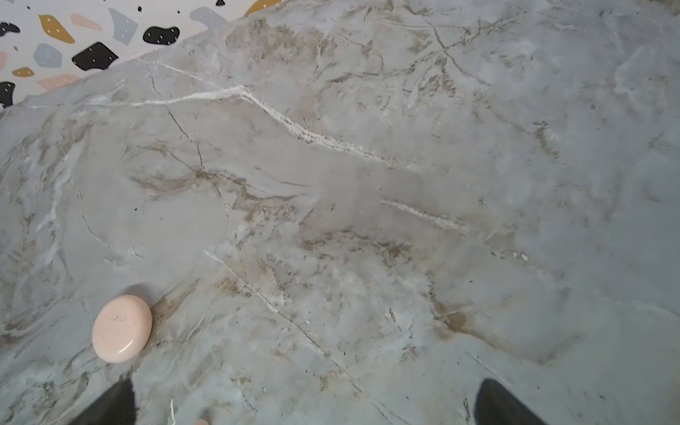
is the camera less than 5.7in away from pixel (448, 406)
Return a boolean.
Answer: false
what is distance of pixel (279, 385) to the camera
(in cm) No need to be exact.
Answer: 25cm
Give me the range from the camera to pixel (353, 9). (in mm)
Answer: 383mm
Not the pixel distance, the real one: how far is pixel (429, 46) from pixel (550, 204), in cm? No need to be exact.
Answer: 18cm
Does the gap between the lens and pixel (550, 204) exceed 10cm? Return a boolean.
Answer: true
